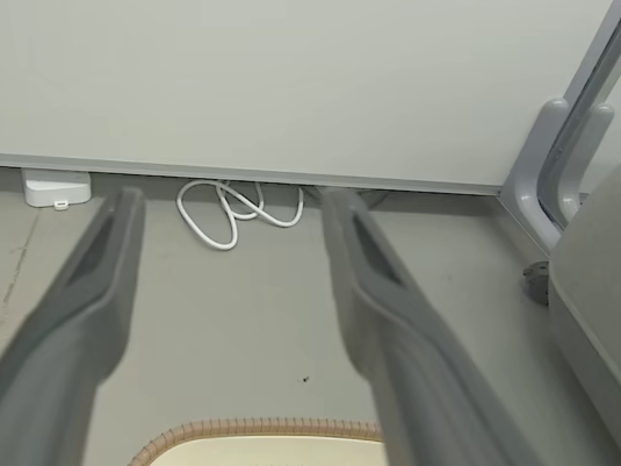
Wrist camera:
Q1. The point at (166, 19): less than 30 cm from camera?
(A) Yes (B) No
A1. B

Q2. Does the camera see the point at (160, 380) from a shorter distance than the point at (307, 165)?
(A) Yes (B) No
A2. A

Q3. Tell me the distance from the viewpoint to the point at (593, 285).
(A) 30.9 cm (B) 14.6 cm (C) 65.3 cm (D) 138.1 cm
A3. C

Q4. Can you tell how far the point at (212, 20) is from the camera?
(A) 143.8 cm (B) 97.5 cm (C) 66.1 cm
A4. C

Q5. If I'm looking through this camera, how far away is the point at (149, 87)?
(A) 70.2 cm (B) 209.9 cm (C) 362.9 cm (D) 121.4 cm
A5. A

